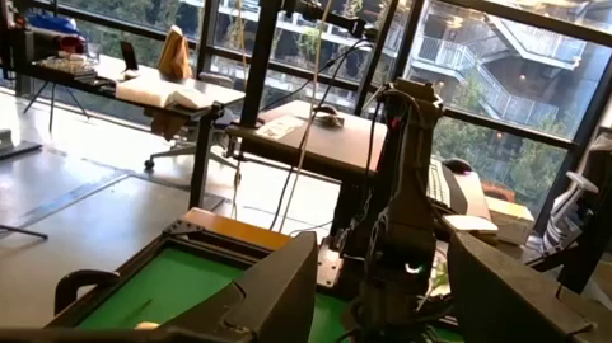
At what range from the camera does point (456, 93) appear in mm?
3272

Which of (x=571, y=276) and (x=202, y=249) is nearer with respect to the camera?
(x=571, y=276)

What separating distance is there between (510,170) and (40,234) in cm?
331.4

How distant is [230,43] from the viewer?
3.481 meters

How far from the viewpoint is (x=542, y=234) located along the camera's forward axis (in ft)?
11.257

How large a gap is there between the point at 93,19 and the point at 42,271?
239.3 cm

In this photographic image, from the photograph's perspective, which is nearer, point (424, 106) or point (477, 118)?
point (424, 106)

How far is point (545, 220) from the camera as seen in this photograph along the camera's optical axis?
3.398 m

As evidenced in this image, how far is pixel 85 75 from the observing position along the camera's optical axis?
2155mm

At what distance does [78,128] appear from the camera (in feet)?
11.896

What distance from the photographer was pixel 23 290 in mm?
1833

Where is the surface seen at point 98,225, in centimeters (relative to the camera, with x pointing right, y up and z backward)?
(-113.7, -30.0, -238.9)

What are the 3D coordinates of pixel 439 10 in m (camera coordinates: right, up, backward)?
(1.033, 1.241, -3.101)

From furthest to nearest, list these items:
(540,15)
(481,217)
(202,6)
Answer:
(202,6)
(540,15)
(481,217)

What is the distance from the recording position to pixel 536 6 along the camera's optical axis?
292.2cm

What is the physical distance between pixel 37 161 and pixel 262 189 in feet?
4.889

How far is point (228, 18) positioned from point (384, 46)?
105.10 inches

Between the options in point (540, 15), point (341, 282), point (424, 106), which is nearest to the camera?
point (424, 106)

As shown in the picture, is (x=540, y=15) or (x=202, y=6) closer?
(x=540, y=15)

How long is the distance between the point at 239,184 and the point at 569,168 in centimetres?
266.8

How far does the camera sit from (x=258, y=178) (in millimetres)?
3268

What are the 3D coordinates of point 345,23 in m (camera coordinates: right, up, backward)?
(0.120, 0.441, -1.229)

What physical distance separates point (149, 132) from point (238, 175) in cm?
135.5
